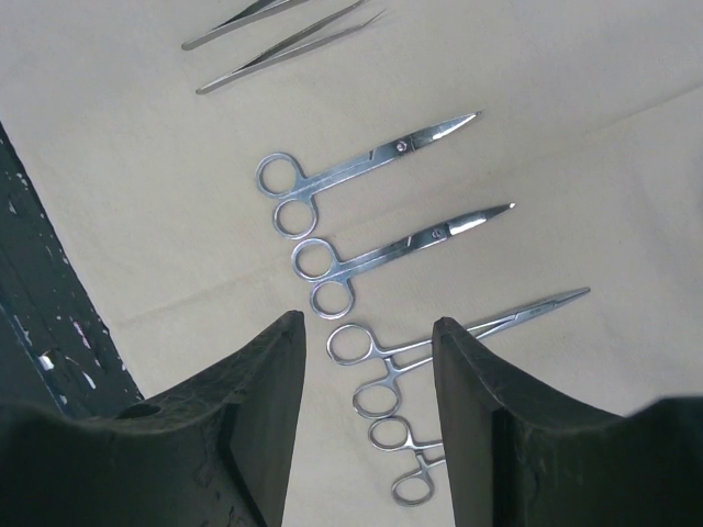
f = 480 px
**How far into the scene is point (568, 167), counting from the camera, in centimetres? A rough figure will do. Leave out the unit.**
26

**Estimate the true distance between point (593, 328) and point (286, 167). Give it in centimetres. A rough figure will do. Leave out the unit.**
21

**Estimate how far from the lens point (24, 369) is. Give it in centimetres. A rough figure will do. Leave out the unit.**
34

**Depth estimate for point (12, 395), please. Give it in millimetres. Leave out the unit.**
351

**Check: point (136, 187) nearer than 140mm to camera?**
no

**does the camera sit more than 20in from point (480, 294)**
no

